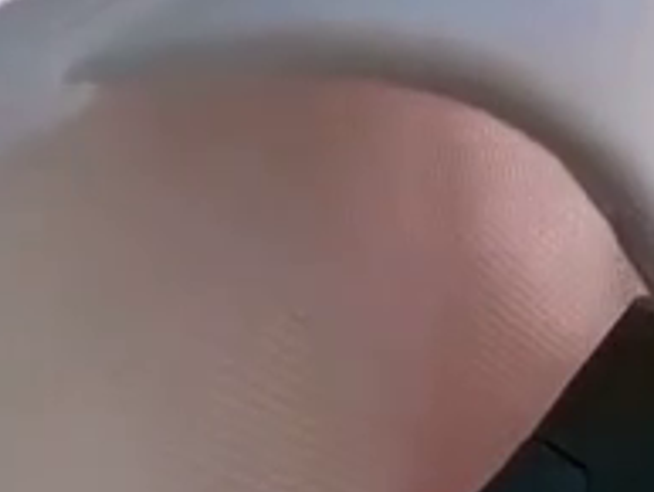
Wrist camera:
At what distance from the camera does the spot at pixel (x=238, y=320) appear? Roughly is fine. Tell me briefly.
The spot at pixel (x=238, y=320) sits 0.14 metres from the camera.
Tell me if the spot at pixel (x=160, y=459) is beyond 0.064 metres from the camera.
Yes.
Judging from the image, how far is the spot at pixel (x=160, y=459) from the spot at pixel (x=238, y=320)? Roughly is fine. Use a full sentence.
A string stretched from the spot at pixel (x=160, y=459) to the spot at pixel (x=238, y=320) would measure 0.02 metres.
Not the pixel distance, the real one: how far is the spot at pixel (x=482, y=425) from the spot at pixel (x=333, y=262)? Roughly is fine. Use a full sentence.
The spot at pixel (x=333, y=262) lies at a distance from the spot at pixel (x=482, y=425) of about 0.03 metres.
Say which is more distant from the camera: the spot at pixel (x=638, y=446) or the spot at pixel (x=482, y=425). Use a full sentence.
Given the spot at pixel (x=638, y=446) and the spot at pixel (x=482, y=425), the farther one from the lens is the spot at pixel (x=482, y=425).
